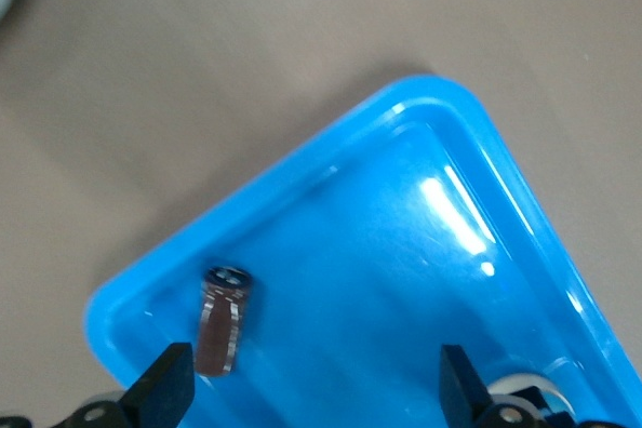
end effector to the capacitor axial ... 79mm.
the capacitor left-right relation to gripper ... Left.
